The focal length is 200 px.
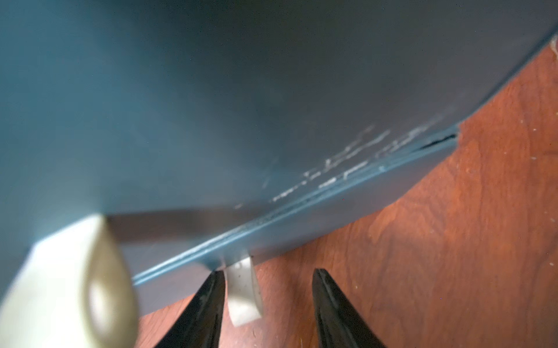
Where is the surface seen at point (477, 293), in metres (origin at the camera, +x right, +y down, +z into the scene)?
(0.102, 0.056, 0.098)

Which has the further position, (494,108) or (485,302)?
(494,108)

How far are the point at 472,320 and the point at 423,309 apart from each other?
0.02 metres

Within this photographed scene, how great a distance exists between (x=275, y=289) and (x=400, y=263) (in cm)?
7.4

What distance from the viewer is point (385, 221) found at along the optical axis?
119mm

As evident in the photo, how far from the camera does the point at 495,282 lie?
0.320 ft

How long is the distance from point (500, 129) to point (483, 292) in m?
0.09

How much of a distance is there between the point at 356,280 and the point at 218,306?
76 millimetres

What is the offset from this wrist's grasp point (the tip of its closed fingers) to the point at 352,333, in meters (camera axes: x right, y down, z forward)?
(0.022, -0.008, -0.040)

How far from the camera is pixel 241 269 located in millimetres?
88

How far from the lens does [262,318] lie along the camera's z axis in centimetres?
11.7

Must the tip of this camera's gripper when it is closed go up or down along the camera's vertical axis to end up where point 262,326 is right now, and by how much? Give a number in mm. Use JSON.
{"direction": "down", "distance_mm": 35}

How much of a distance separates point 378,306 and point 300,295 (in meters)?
0.04

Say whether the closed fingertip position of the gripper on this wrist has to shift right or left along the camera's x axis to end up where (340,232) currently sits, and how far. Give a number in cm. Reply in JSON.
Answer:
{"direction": "right", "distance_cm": 4.2}

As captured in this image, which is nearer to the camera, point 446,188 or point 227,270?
point 227,270

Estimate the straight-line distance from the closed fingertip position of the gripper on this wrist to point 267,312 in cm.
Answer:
3.6

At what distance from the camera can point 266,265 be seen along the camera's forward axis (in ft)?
0.42

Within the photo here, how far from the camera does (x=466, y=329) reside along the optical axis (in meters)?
0.09

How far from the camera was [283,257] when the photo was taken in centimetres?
12.6

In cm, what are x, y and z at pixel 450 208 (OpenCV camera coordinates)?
(10.3, 1.9, 11.3)

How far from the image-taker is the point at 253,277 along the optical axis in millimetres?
88

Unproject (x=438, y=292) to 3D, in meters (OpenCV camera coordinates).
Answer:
(0.086, 0.058, 0.101)

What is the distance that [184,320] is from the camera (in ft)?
0.22

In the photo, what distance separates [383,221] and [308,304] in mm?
64

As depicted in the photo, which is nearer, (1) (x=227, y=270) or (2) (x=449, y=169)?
(1) (x=227, y=270)
